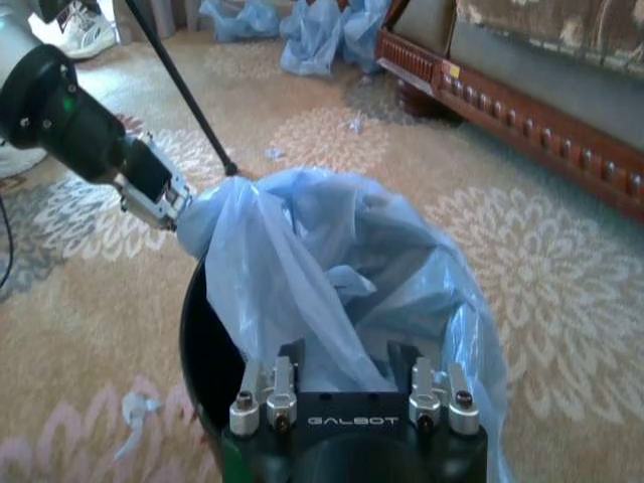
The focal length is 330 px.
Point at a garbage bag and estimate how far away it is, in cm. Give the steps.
Location: (256, 27)
Edge pixels: (213, 21), (279, 21)
Size in the image = 279 - 213 = 66 px
Physical size ≈ 28.1 cm
Depth = focal length · physical size / size in the image = 330 · 28.1 / 66 = 140.5 cm
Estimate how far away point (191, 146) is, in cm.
91.4
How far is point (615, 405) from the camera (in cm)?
46.0
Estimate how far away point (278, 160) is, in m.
0.865
